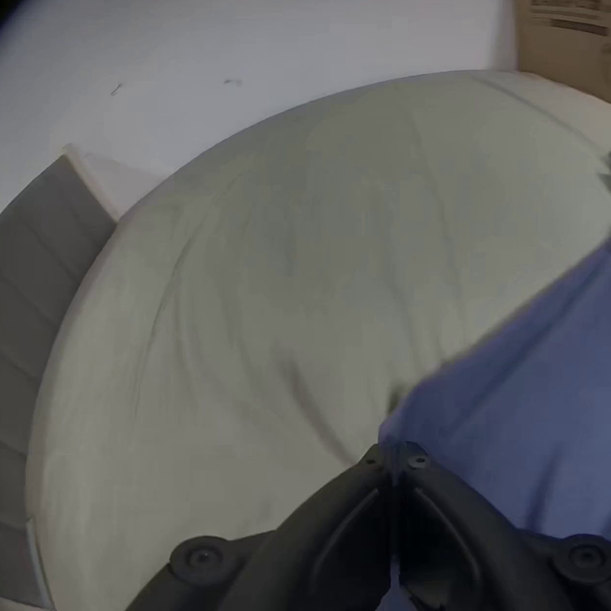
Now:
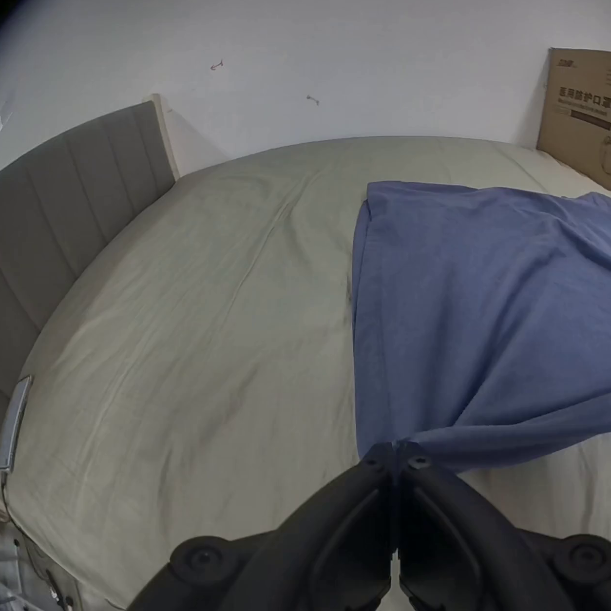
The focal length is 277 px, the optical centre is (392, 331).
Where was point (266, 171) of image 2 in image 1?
[187, 187]
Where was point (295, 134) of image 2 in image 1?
[225, 126]
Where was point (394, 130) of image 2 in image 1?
[340, 85]
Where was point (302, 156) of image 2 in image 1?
[228, 152]
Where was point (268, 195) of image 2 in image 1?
[175, 231]
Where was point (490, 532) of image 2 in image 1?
on the gripper
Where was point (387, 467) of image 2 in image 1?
on the gripper
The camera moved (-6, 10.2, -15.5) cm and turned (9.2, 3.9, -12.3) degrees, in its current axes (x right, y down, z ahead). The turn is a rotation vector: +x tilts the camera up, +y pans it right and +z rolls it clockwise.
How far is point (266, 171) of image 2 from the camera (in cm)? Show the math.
In image 1: (187, 187)
Lens distortion: too large to triangulate
Depth by eye ≈ 59.4 cm
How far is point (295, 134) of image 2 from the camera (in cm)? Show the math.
In image 1: (225, 126)
Lens distortion: too large to triangulate
Depth by eye ≈ 81.1 cm
